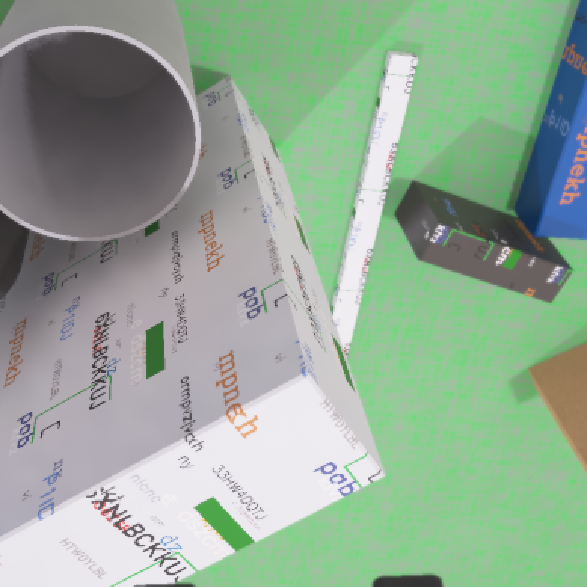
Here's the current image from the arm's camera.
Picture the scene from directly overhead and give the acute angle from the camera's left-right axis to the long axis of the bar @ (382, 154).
81°.
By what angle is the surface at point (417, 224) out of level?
90°.
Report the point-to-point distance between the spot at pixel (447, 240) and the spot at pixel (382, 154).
4.6 cm.
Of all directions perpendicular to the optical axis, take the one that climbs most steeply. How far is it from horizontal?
35°.
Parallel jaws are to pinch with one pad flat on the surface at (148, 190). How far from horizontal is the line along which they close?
0°.
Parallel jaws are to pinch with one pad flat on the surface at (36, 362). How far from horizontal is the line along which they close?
0°.
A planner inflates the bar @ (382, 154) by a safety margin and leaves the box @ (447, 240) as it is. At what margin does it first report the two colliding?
0.7 cm.
